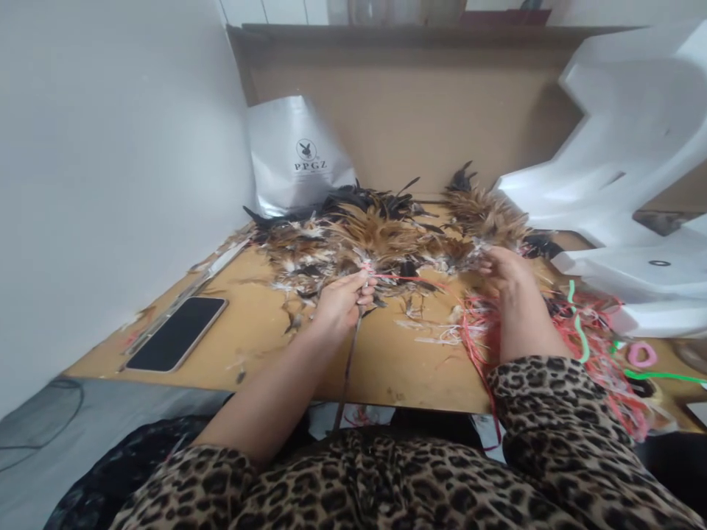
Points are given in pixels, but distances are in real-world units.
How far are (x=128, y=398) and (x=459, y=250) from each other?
1.358 m

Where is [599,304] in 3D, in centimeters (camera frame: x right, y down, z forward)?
(45.6, 9.6, 39.6)

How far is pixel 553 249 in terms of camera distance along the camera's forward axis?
54.6cm

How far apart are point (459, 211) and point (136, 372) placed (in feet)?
2.630

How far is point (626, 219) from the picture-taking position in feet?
1.708

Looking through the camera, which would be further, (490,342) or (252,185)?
(252,185)

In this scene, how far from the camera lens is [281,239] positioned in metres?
0.574

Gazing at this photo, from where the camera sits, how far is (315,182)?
0.604 metres

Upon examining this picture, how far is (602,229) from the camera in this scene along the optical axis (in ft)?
1.813

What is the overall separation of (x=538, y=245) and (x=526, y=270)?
315 millimetres

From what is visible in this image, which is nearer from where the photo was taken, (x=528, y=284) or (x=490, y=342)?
(x=528, y=284)

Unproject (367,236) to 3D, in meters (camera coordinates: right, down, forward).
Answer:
(0.022, -0.055, 0.332)

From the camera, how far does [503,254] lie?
0.365 m

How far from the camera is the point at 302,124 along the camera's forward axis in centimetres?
50.0

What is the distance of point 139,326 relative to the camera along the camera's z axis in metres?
0.443

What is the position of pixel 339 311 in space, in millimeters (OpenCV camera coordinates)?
(-17, 78, 300)

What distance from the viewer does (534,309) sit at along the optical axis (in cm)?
31.7

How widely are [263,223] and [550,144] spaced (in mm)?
871

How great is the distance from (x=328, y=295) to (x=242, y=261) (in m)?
0.357

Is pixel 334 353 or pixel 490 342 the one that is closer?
pixel 334 353

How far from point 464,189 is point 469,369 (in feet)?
2.235
